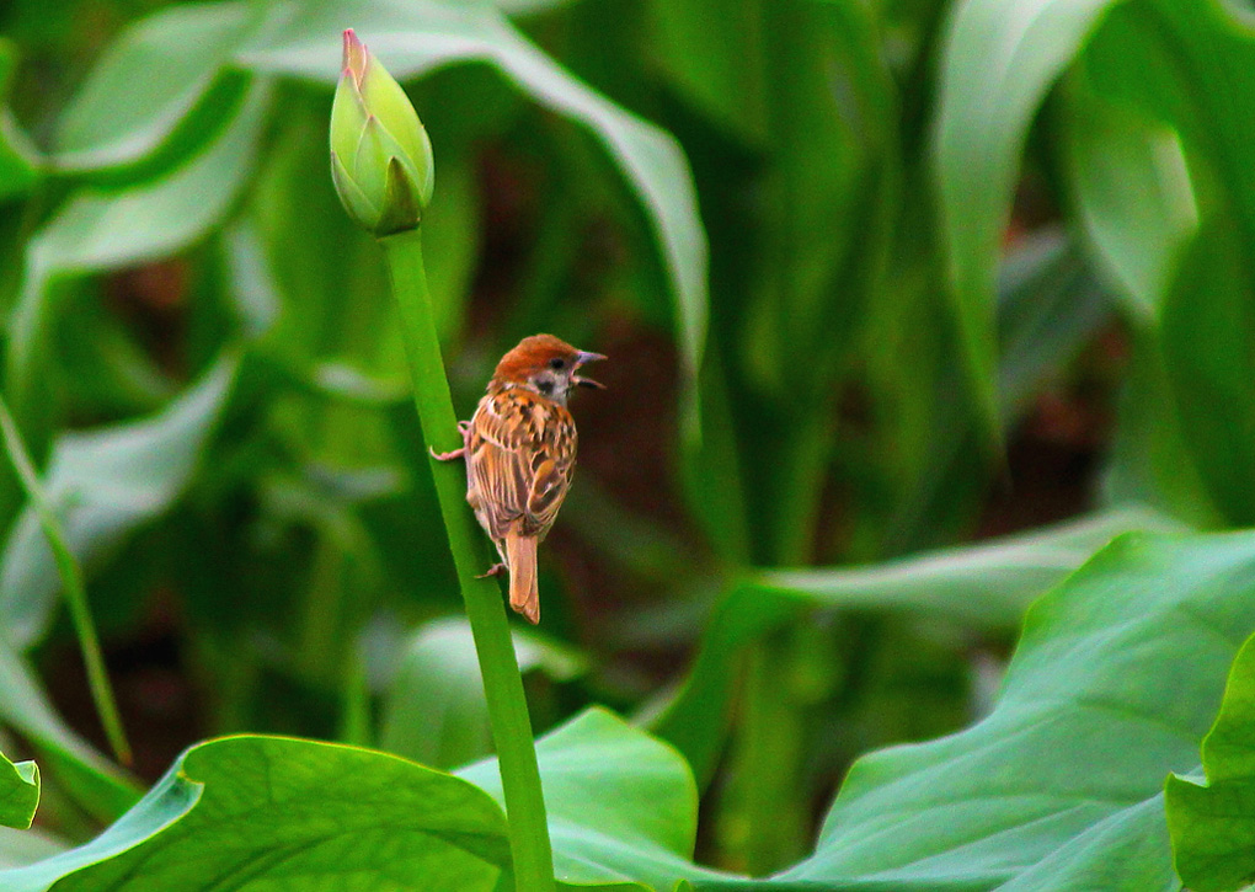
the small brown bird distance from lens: 101.2 cm
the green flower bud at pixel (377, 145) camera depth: 80.0 cm
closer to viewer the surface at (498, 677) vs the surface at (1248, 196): the surface at (498, 677)
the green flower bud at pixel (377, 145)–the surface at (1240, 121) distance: 79.0 cm
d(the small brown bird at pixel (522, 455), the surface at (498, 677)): 19.9 cm
